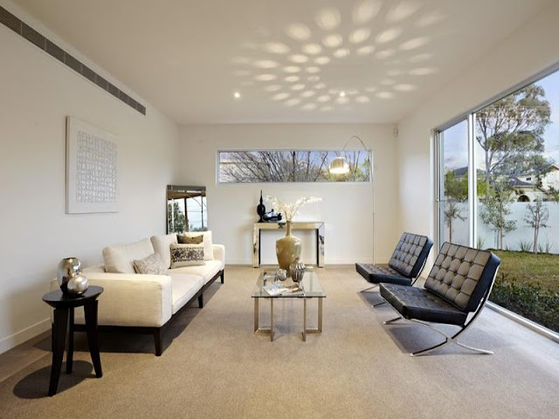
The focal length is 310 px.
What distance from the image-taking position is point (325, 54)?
11.5 ft

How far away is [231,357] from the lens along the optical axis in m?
2.49

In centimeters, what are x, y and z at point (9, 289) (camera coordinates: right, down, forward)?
(-232, 69, 262)

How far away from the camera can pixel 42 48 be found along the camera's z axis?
295cm

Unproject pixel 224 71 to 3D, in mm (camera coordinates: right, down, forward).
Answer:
(-712, -1777, 3926)

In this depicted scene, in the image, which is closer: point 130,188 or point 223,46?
point 223,46

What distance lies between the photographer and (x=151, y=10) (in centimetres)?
272

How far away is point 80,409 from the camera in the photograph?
72.2 inches

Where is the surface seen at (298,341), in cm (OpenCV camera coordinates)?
(17, 120, 278)

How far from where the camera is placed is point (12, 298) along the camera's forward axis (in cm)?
265

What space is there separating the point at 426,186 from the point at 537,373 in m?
3.35

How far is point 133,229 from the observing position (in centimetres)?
467

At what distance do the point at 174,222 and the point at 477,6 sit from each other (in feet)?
17.7

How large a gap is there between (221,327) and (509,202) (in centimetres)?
338

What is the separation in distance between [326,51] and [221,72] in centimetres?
137

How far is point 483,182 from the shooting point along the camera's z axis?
3.80 metres

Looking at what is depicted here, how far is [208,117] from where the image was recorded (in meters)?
6.00

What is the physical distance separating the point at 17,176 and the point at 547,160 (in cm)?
488

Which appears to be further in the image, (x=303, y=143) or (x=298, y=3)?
(x=303, y=143)

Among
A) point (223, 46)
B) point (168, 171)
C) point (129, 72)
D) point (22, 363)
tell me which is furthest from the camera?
point (168, 171)

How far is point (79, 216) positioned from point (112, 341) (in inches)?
60.6

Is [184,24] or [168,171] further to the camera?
[168,171]

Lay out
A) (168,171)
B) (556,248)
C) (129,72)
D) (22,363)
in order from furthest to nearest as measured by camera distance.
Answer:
(168,171)
(129,72)
(556,248)
(22,363)
